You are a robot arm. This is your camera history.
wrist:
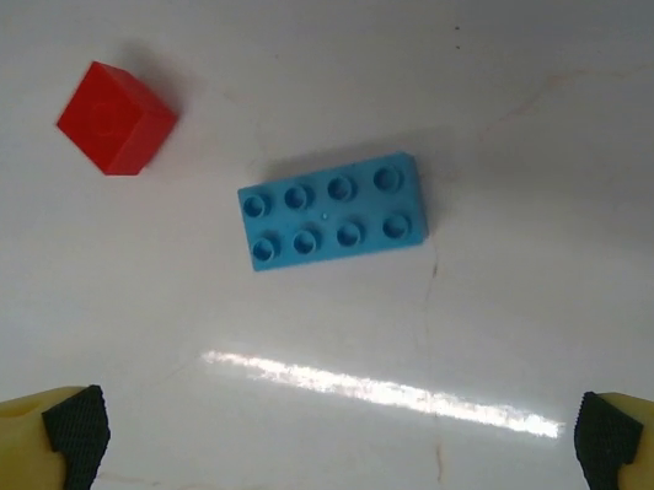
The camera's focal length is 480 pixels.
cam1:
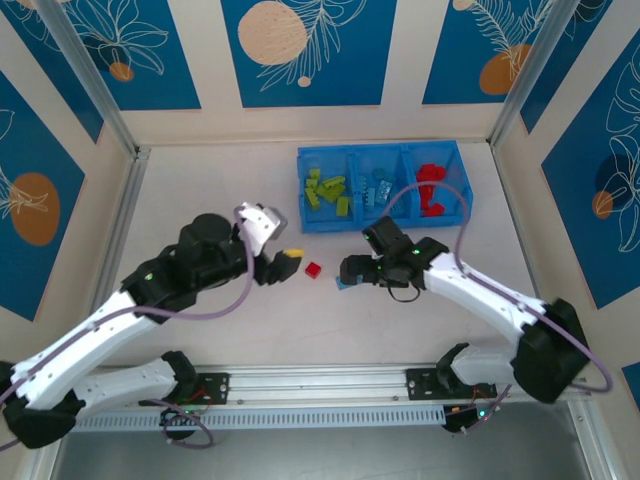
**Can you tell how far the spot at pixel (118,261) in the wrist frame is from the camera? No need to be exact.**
Somewhere near 221 millimetres.

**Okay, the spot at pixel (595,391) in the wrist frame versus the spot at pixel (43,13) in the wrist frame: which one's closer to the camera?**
The closer one is the spot at pixel (595,391) in the wrist frame.

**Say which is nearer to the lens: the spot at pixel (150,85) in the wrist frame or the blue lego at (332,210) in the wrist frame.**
The blue lego at (332,210) in the wrist frame, it seems.

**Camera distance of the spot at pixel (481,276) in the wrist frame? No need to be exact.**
I'd estimate 174 millimetres.

